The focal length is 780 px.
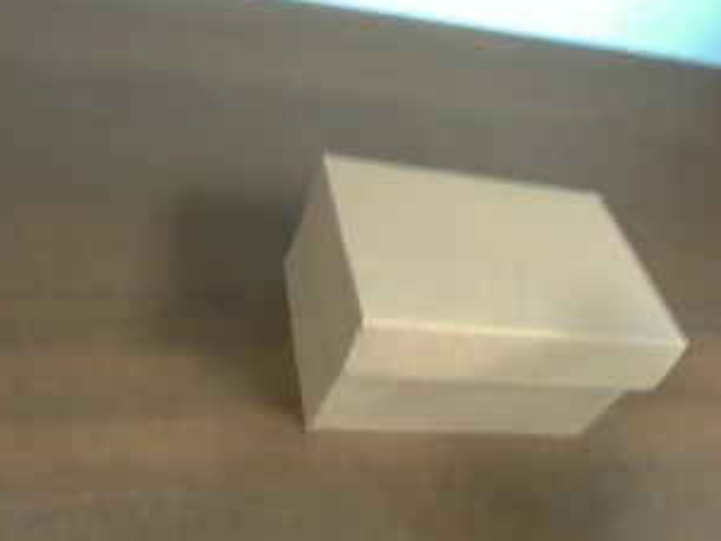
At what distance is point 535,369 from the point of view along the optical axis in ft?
1.406

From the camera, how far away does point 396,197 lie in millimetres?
462

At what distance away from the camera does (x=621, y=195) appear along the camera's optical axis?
73.8 cm

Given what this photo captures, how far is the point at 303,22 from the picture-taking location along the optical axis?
0.754m

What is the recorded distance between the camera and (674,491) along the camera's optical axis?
52.4 centimetres

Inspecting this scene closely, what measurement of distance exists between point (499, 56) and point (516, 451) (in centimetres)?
47.6

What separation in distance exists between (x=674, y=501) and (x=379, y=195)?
0.939 ft

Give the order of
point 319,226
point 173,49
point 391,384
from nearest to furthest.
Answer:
point 391,384, point 319,226, point 173,49

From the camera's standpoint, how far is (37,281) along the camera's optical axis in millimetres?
467

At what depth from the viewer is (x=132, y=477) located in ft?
1.329

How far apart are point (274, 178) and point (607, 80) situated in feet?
1.500

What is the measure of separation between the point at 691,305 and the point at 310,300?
36.2 centimetres

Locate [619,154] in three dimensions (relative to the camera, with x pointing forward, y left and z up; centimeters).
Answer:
(78.5, -25.2, 11.2)

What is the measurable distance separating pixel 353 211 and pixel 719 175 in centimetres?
53.6

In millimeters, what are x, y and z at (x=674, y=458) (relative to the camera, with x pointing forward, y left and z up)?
(544, -218, -132)

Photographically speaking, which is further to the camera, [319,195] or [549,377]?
[319,195]

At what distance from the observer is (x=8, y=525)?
0.368 m

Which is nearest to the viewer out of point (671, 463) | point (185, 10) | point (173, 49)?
point (671, 463)

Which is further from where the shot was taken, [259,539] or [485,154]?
[485,154]

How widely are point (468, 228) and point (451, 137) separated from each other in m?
0.268

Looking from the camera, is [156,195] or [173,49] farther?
[173,49]

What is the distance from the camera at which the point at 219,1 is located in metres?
0.733

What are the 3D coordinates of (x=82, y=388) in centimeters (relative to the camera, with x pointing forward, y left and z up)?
(43.0, 15.8, -6.7)
